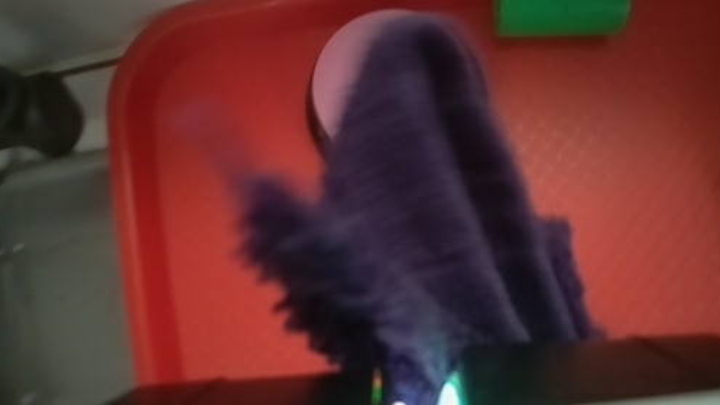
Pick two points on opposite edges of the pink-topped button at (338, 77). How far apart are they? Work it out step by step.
Real size ≈ 5.7 cm
Endpoints: (314, 114), (382, 10)
Apparent size = √((382 - 314)² + (114 - 10)²) = 124 px
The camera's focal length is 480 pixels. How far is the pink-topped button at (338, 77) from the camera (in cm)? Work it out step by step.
Distance from the camera = focal length · real size / apparent size = 480 · 5.7 / 124 = 22.1 cm
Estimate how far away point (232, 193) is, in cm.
24.0
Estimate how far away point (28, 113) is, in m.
0.23
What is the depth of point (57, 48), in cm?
24.6
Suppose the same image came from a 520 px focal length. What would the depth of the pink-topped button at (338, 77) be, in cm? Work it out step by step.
Distance from the camera = focal length · real size / apparent size = 520 · 5.7 / 124 = 23.9 cm
